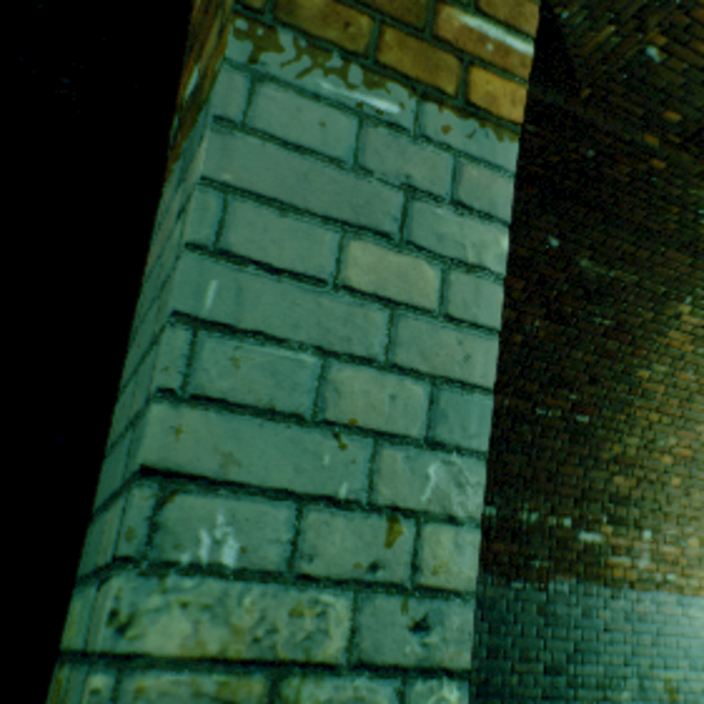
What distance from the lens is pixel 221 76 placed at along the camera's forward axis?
3.64ft

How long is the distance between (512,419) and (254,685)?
20.1 feet

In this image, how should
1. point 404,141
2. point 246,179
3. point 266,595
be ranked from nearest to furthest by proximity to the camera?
point 266,595 → point 246,179 → point 404,141

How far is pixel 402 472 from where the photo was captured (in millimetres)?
1056

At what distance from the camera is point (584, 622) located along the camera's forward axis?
6.80 meters

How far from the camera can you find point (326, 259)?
1.10 metres

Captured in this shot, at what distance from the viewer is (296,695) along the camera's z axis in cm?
94

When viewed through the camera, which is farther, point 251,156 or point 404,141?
point 404,141

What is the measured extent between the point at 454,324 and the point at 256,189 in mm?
325

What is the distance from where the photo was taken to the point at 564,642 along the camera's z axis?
668 centimetres

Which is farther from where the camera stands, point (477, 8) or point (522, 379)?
point (522, 379)

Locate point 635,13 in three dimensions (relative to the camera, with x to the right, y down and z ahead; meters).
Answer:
(1.51, -1.81, 4.00)

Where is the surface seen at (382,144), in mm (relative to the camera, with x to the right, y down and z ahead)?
(49, -306, 1179)

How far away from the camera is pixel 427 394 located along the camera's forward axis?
1.10 m

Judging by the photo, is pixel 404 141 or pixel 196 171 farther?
pixel 404 141

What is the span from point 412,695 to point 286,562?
0.22 metres

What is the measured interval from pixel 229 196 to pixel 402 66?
0.37 meters

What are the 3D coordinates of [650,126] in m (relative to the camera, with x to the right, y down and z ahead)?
(1.94, -1.47, 4.90)

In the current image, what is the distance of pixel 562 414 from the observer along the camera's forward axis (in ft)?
22.9

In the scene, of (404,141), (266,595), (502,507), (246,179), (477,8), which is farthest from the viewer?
(502,507)

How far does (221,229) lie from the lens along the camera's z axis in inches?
41.5

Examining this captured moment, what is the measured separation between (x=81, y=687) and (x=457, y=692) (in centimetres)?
42

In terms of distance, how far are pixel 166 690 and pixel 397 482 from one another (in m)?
0.34
